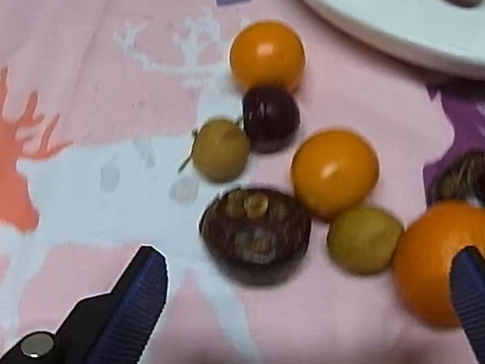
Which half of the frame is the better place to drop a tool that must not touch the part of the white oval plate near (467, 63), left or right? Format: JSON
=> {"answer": "left"}
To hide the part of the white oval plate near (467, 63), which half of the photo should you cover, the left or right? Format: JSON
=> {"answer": "right"}
